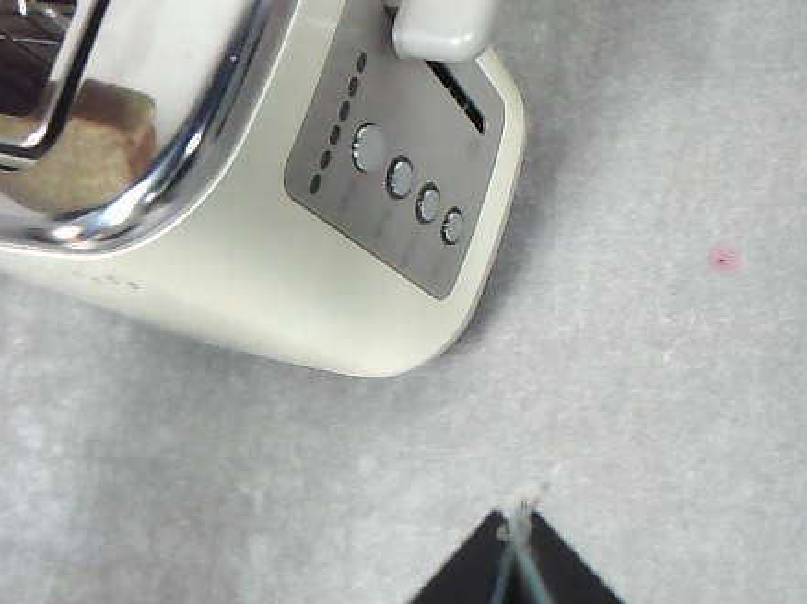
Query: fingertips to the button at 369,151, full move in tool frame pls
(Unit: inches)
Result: left by 1.9; up by 1.6; forward by 5.7
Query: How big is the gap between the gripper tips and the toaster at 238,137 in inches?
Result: 5.2
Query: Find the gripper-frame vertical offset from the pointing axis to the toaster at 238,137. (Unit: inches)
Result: up by 2.0
